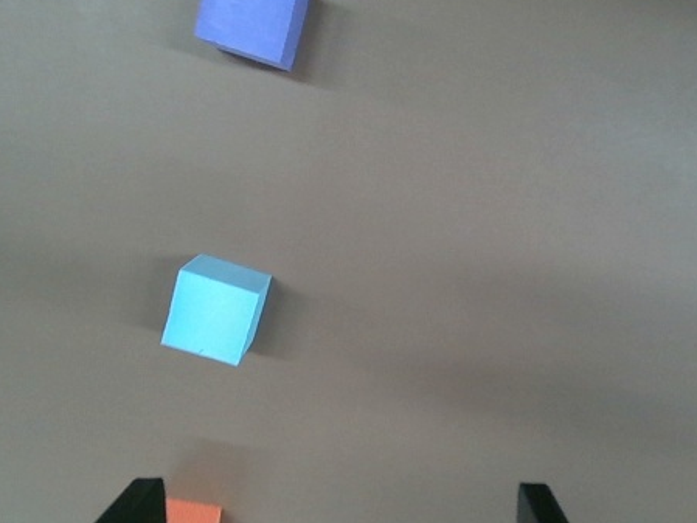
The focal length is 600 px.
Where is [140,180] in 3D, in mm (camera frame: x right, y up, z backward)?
(-166, 64, -493)

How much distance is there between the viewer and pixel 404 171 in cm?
48.7

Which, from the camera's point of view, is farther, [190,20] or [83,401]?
[83,401]

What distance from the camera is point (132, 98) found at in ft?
1.57

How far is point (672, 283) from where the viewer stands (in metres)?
0.50

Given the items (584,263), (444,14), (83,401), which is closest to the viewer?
(444,14)

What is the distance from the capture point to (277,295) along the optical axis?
1.678 feet

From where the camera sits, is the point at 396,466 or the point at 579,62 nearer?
the point at 579,62

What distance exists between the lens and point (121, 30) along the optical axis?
0.47 meters

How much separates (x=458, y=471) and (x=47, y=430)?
36.9cm

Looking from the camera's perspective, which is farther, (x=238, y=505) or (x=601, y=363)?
(x=238, y=505)

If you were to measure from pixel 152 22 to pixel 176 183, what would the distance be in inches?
4.80

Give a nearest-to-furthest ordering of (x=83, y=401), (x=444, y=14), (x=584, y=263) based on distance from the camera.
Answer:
(x=444, y=14), (x=584, y=263), (x=83, y=401)

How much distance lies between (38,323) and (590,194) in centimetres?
47.6

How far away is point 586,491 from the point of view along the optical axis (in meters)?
0.55

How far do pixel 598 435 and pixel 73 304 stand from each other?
47.6 cm

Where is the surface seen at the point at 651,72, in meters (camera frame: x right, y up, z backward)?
(0.242, 0.151, -0.466)

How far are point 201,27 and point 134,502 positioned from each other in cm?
34.9

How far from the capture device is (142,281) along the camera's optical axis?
0.51 metres

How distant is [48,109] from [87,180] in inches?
2.37

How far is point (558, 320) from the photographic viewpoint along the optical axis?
0.51m

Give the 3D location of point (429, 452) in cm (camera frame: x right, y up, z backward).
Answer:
(7.4, -17.4, -53.9)

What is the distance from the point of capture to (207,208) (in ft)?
1.63
